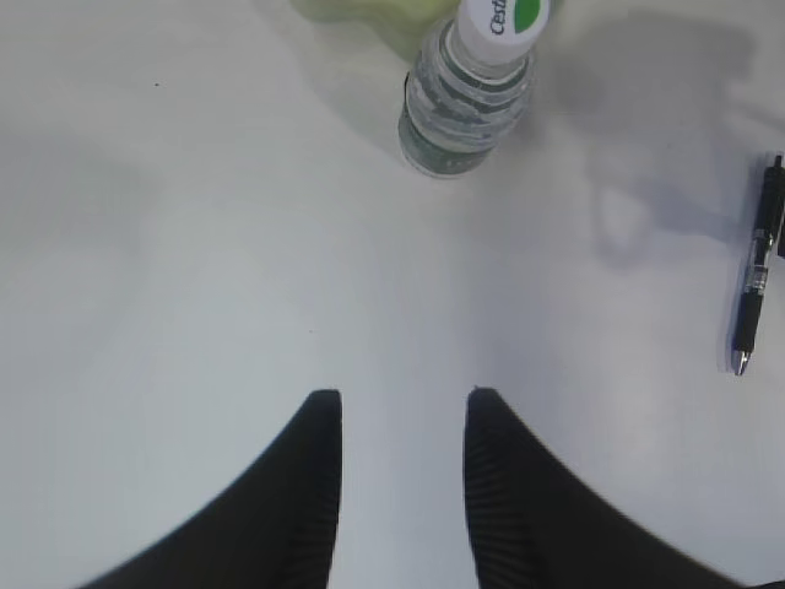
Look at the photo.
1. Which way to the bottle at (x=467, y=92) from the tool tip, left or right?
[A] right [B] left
[A] right
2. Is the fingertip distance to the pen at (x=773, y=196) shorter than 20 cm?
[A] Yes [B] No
[B] No
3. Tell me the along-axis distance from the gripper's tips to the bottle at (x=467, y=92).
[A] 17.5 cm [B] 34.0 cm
[A] 17.5 cm
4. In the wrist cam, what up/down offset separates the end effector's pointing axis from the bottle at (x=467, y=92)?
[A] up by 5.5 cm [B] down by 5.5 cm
[A] up by 5.5 cm
